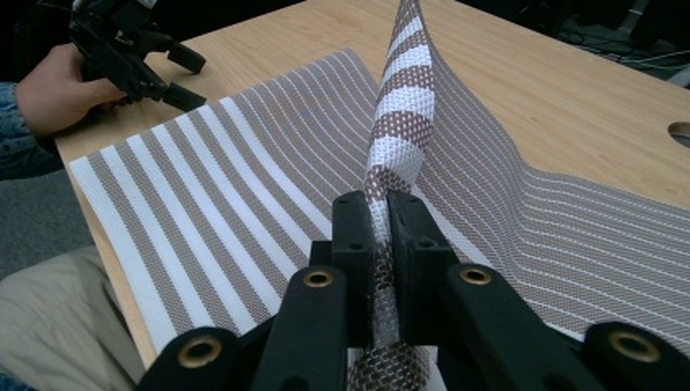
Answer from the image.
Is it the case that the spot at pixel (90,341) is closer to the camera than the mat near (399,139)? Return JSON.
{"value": false}
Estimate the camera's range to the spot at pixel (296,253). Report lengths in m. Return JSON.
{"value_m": 0.277}
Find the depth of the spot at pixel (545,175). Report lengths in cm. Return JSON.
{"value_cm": 32.8}
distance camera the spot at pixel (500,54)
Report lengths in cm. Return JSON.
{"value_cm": 47.2}
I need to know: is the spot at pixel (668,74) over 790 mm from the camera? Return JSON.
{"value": true}
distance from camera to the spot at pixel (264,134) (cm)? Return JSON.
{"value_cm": 35.1}
